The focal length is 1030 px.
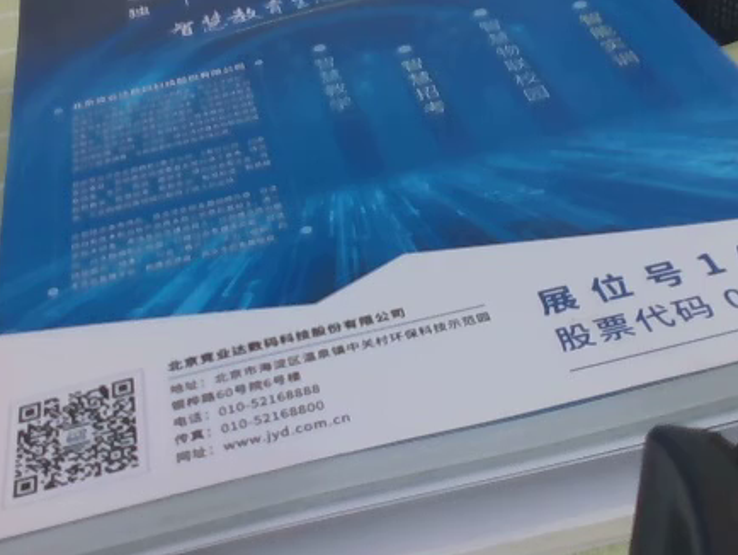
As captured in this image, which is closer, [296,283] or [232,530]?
[232,530]

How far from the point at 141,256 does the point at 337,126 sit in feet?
0.234

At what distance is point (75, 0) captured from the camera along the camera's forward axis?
386 mm

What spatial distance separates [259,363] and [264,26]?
0.159m

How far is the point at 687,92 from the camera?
29.2 centimetres

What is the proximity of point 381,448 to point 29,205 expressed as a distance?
0.449 ft

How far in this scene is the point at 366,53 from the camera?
32.8 cm

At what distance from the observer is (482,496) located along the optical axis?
24.7 cm

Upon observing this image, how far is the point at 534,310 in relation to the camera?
23.5 cm

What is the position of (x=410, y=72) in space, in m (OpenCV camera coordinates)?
(0.013, -0.063, 0.317)

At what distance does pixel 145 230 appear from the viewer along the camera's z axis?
0.273m

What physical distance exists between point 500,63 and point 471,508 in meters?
0.139

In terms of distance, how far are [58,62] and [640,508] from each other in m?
0.289

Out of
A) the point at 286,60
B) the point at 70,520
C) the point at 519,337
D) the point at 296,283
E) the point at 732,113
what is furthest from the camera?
the point at 286,60

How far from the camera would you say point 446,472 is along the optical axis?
22.3cm

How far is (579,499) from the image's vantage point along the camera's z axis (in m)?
0.244

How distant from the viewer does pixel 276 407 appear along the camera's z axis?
0.727ft

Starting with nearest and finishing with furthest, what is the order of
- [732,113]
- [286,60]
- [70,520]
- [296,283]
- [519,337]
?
1. [70,520]
2. [519,337]
3. [296,283]
4. [732,113]
5. [286,60]

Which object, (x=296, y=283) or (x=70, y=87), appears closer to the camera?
(x=296, y=283)

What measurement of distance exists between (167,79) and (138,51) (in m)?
0.024

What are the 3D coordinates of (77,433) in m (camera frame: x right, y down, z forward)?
(-0.064, 0.034, 0.223)

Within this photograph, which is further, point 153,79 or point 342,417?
point 153,79

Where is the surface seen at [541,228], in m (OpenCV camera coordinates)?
(0.042, -0.012, 0.256)
